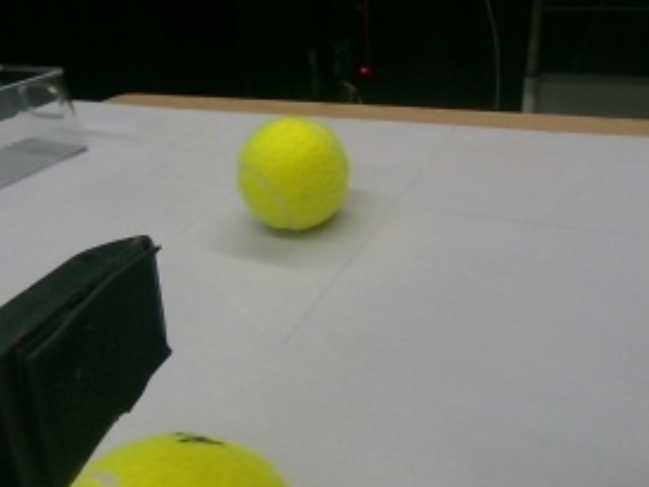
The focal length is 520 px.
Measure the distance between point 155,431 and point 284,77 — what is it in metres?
1.485

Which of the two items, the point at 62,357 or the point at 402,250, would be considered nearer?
the point at 62,357

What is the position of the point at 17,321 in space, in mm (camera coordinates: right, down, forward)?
(-37, 10, 67)

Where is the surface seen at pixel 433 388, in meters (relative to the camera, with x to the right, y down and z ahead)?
(0.043, 0.057, 0.201)

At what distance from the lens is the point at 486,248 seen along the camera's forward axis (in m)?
0.279

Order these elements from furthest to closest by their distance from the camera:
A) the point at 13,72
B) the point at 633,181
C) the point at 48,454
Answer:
the point at 13,72
the point at 633,181
the point at 48,454

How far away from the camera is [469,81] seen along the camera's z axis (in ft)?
5.330

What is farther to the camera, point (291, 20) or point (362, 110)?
point (291, 20)

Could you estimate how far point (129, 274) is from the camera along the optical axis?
3.21 inches

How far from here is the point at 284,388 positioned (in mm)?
213

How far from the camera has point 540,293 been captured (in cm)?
24.0

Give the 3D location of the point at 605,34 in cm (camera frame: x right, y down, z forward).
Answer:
(78.9, -59.0, 137.7)

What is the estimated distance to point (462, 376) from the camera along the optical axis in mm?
204

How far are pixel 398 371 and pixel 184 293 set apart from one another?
0.418 feet

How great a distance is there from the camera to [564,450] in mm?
169

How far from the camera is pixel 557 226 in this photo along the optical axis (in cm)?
28.6

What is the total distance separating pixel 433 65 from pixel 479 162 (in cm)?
143.6

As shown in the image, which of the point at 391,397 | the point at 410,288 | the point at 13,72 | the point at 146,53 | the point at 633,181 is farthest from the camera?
the point at 146,53

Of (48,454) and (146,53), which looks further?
(146,53)

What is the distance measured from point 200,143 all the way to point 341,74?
158.2 cm

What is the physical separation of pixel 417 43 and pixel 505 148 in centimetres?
145.2

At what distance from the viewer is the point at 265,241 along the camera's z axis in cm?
31.6

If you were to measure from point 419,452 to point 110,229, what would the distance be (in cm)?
26.0
